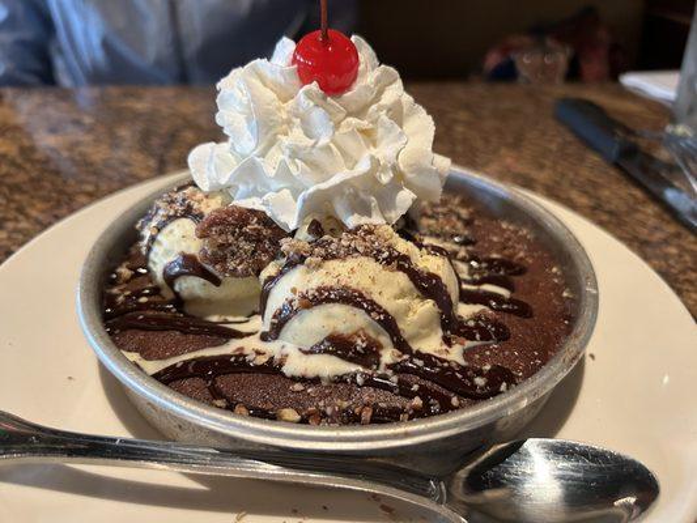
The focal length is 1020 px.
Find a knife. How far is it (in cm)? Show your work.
Pixel: (628, 156)
Opposite edges: (561, 98), (696, 213)
Size in the image = sqrt((696 - 561)^2 + (213 - 98)^2) = 177 px
Real size ≈ 8.8 cm
Depth = focal length * real size / size in the image = 1020 * 8.8 / 177 = 50.7 cm
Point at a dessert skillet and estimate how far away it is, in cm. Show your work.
Pixel: (357, 438)
Opposite edges: (114, 371), (585, 344)
Size in the image = sqrt((585 - 114)^2 + (371 - 344)^2) = 472 px
Real size ≈ 13.6 cm
Depth = focal length * real size / size in the image = 1020 * 13.6 / 472 = 29.4 cm
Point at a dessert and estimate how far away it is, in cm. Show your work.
Pixel: (331, 260)
Opposite edges: (143, 217), (570, 319)
Size in the image = sqrt((570 - 143)^2 + (319 - 217)^2) = 439 px
Real size ≈ 14.2 cm
Depth = focal length * real size / size in the image = 1020 * 14.2 / 439 = 33.0 cm
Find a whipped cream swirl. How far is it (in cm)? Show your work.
Pixel: (319, 144)
Opposite edges: (196, 147), (447, 160)
Size in the image = sqrt((447 - 196)^2 + (160 - 147)^2) = 251 px
Real size ≈ 8.3 cm
Depth = focal length * real size / size in the image = 1020 * 8.3 / 251 = 33.7 cm
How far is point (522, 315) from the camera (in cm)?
34.0
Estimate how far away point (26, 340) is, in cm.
34.1
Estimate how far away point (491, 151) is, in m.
0.531
